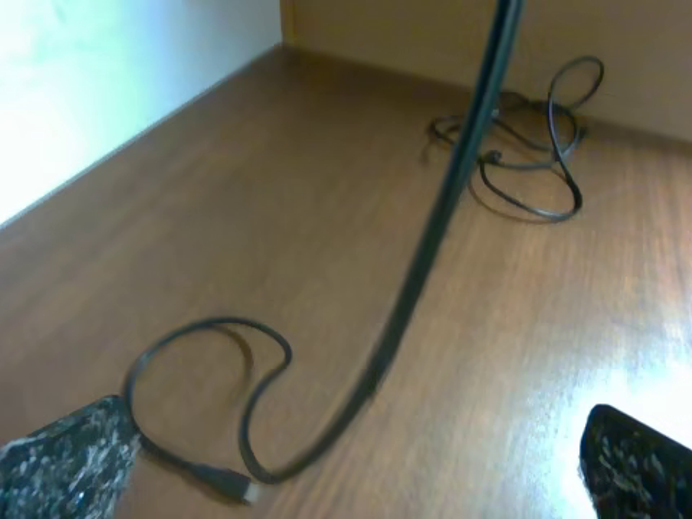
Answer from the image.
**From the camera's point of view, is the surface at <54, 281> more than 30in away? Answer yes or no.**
No.

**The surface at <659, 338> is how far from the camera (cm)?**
41.5

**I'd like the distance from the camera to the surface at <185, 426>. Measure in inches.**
13.7

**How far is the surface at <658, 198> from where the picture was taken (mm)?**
568

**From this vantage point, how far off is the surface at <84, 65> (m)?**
0.518

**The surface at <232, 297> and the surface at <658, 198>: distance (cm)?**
52.6

